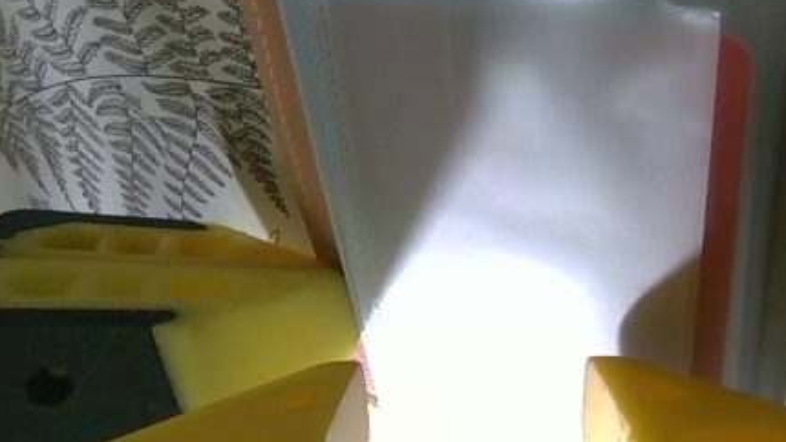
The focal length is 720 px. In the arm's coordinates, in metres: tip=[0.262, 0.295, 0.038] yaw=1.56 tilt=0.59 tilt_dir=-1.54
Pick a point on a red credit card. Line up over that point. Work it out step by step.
Red credit card: at (732, 196)
Going straight down, the gripper lands at: (527, 331)
Gap right in the image ≈ 0.025 m
Gap up in the image ≈ 0.030 m
Image right, in the arm's axes = (cos(yaw), sin(yaw)) = (cos(1.56), sin(1.56)) = (0.011, 1.000)
Image up, in the arm's axes = (-sin(yaw), cos(yaw)) = (-1.000, 0.011)
Move = gap right * image right + gap up * image up = 0.025 * (0.011, 1.000) + 0.030 * (-1.000, 0.011) = (-0.030, 0.025) m
New position = tip + move = (0.262, 0.295) + (-0.030, 0.025) = (0.232, 0.320) m
Distance to move = sqrt((-0.030)^2 + 0.025^2) = 0.039 m
Already lined up (within 0.02 m)? 0.039 >= 0.02, so no
